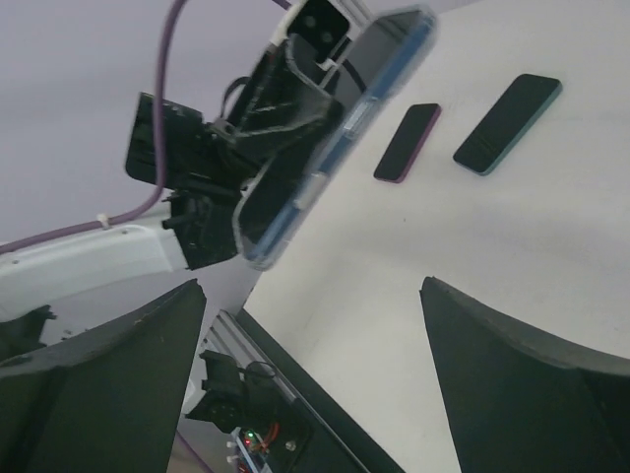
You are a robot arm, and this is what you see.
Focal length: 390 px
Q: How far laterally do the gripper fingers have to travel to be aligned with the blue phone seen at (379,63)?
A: 3.1 centimeters to the right.
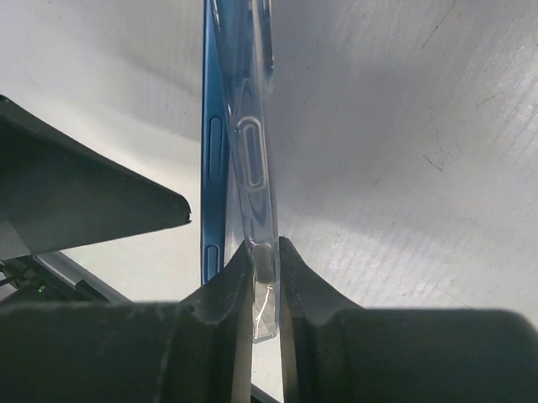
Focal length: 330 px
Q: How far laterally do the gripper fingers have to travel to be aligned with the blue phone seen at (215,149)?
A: 1.5 centimeters to the left.
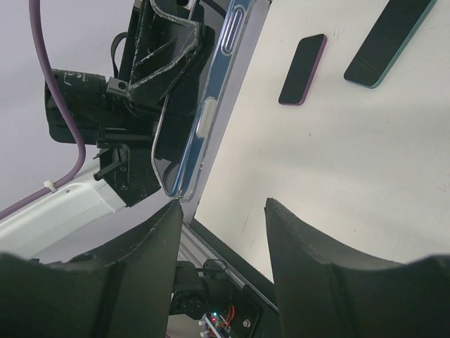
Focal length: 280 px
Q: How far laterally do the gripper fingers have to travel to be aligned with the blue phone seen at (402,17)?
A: 26.6 centimeters to the right.
